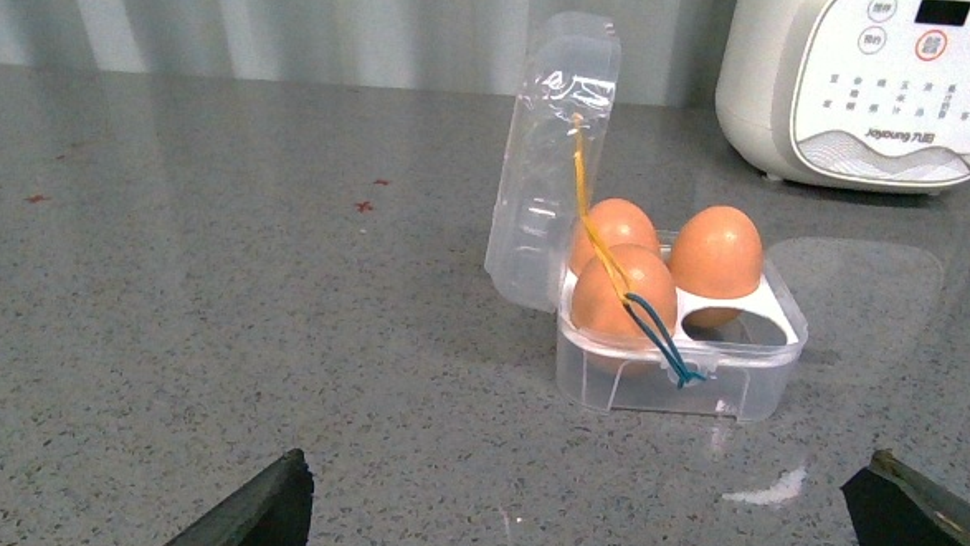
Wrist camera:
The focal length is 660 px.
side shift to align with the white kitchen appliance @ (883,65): Right: 228 millimetres
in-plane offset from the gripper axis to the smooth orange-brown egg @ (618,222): Right: 34 millimetres / down: 31 millimetres
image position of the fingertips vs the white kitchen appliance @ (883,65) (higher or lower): Lower
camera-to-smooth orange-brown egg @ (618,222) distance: 284 millimetres
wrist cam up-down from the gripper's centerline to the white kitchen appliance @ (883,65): Up: 9 millimetres
